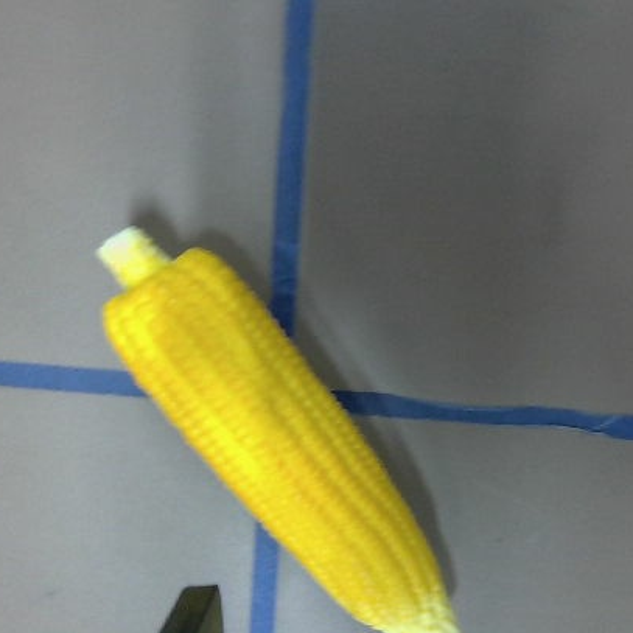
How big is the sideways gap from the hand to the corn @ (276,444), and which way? Left by 4.9 centimeters
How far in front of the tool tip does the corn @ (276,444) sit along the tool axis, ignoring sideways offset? 9.5 centimeters
